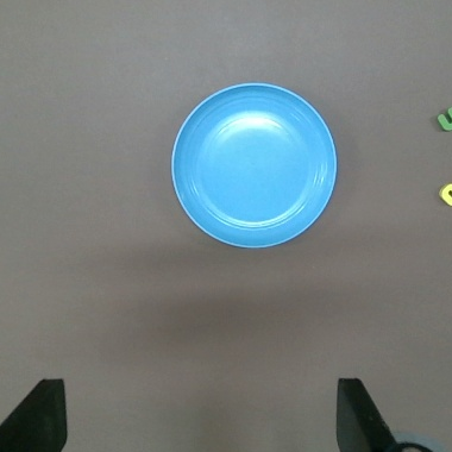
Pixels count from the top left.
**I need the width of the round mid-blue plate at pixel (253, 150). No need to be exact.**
approximately 20 centimeters

